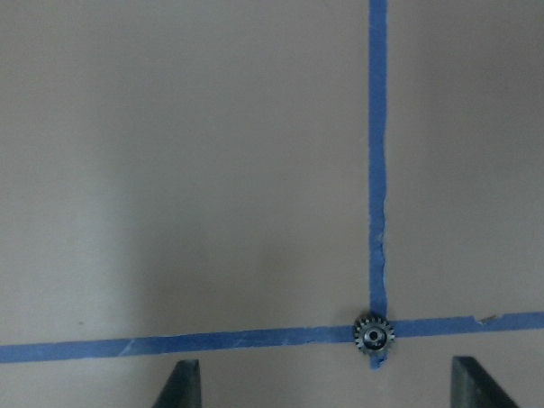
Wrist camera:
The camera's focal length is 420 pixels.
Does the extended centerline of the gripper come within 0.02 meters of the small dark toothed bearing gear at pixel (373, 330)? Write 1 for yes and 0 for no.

0

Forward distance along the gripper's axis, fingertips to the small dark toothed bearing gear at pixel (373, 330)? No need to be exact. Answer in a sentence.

The fingertips would come level with the small dark toothed bearing gear at pixel (373, 330) after a forward move of 6 centimeters.

